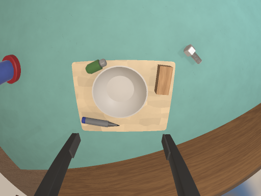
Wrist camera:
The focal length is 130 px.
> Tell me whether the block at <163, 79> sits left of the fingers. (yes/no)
No
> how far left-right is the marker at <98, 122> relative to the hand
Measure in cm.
Left: 7.4 cm
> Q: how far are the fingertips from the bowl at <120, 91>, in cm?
About 18.3 cm
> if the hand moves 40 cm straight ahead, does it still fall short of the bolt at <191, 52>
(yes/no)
No
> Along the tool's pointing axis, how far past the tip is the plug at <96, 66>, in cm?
About 16.1 cm
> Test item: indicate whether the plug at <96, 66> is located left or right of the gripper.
Left
